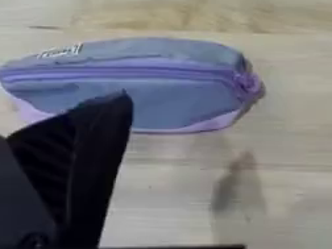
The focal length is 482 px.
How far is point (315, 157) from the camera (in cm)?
45.2
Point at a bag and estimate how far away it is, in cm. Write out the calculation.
Pixel: (129, 83)
Edges: (2, 85), (264, 85)
Apparent span = 264 - 2 = 262 px
Actual span ~ 22.8 cm
Distance = focal length * actual span / apparent span = 482 * 22.8 / 262 = 41.9 cm
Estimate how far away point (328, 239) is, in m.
0.429
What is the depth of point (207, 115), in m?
0.427
